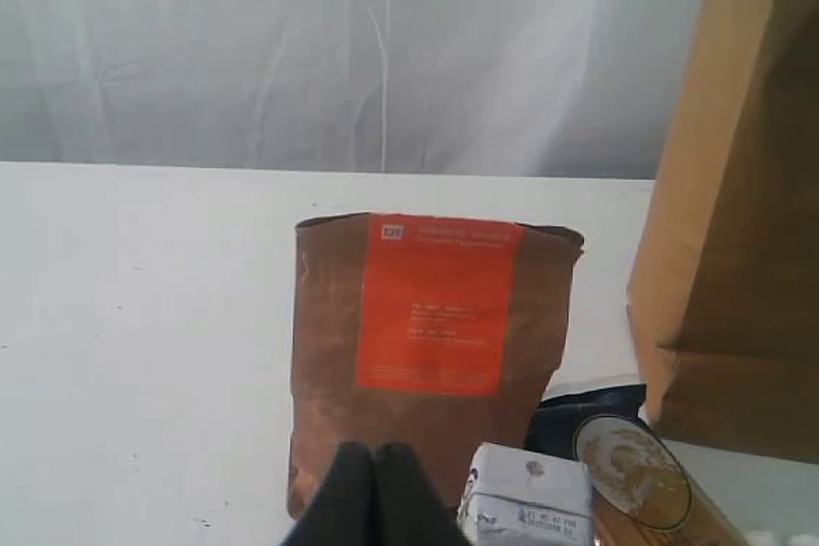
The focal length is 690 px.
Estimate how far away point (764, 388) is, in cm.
40.7
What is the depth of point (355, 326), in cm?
30.8
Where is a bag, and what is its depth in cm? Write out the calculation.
Pixel: (430, 318)
Endpoints: (293, 363), (550, 373)
Size in pixels = √((550 − 293)² + (373 − 363)²) = 257 px
Physical size ≈ 11.8 cm
Depth = focal length × physical size / size in pixels = 690 × 11.8 / 257 = 31.7 cm
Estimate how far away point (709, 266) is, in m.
0.370
